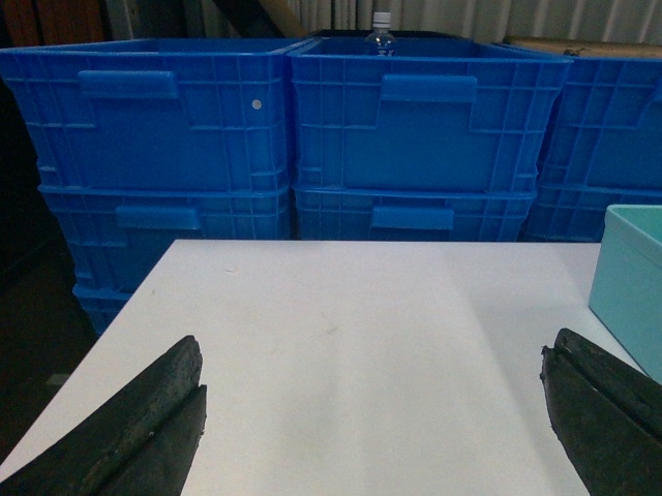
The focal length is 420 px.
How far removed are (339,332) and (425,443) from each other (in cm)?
13.1

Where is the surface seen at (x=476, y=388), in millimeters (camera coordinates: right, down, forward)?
(105, 102, 327)

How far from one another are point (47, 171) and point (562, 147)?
647mm

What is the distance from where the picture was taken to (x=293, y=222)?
58.8cm

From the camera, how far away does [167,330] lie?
38.5 cm

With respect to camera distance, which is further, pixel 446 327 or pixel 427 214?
pixel 427 214

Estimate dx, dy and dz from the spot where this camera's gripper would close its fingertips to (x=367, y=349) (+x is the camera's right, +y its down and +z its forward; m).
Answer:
(0.014, 0.058, 0.265)

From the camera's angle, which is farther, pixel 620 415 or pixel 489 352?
pixel 489 352

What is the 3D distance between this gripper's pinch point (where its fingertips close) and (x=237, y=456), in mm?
217

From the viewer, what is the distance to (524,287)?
44.7cm

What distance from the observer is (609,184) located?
0.56 m

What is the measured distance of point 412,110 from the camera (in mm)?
482

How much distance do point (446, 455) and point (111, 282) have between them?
50.1 cm

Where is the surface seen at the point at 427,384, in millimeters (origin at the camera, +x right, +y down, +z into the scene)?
(68, 101, 330)

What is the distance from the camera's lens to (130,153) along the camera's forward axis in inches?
19.12

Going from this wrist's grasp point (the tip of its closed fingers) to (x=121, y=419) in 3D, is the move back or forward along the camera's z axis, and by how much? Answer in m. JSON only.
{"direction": "back", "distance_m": 0.028}

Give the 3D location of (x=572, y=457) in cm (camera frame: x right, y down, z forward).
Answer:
(4.8, 4.2, 8.7)

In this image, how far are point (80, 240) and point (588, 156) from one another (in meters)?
0.67

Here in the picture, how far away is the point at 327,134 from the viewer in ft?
1.65

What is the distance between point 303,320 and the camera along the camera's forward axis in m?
0.40

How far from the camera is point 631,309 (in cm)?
34.9

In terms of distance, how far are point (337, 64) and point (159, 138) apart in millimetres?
219

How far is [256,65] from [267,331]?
0.906ft

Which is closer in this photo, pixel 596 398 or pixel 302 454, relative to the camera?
pixel 596 398

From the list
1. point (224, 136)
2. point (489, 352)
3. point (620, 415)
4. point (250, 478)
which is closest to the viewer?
point (620, 415)

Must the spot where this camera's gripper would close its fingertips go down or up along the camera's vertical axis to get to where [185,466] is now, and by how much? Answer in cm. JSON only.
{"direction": "down", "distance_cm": 2.4}

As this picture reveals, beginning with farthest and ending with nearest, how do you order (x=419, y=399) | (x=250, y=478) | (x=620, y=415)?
(x=419, y=399) > (x=250, y=478) > (x=620, y=415)
